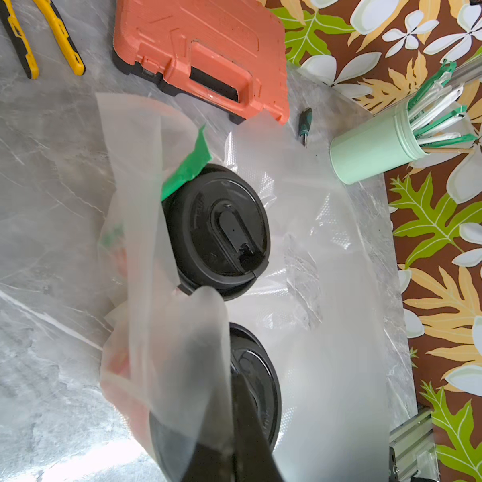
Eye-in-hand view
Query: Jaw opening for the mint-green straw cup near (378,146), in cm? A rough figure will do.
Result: About 10 cm across.
